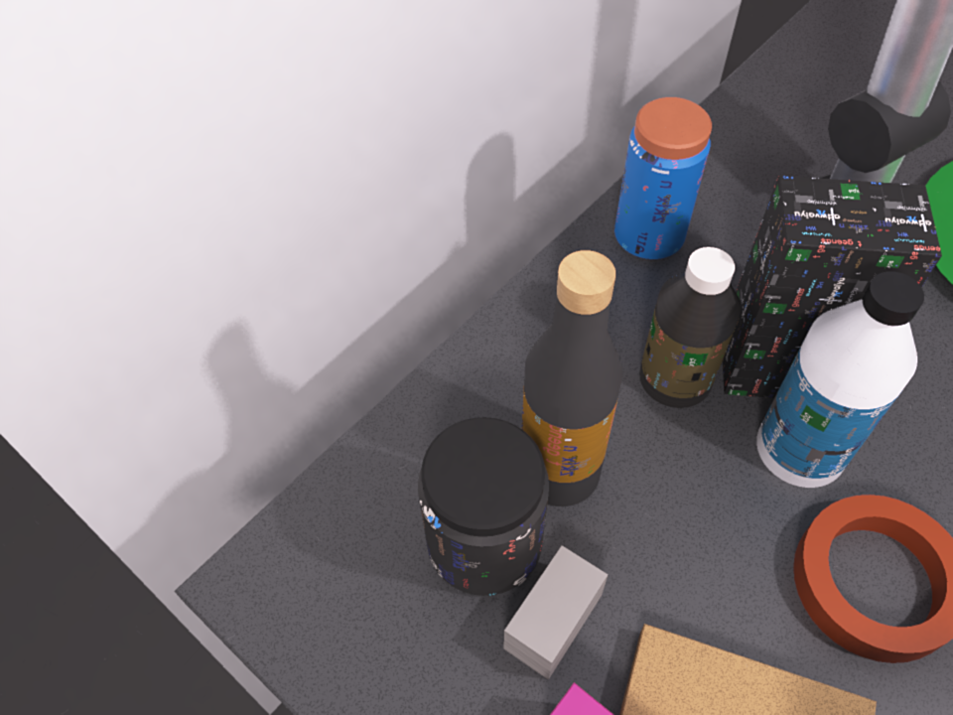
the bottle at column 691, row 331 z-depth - 24 inches.
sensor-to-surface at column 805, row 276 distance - 22 inches.
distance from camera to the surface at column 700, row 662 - 22 inches.
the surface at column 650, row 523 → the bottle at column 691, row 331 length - 6 inches.
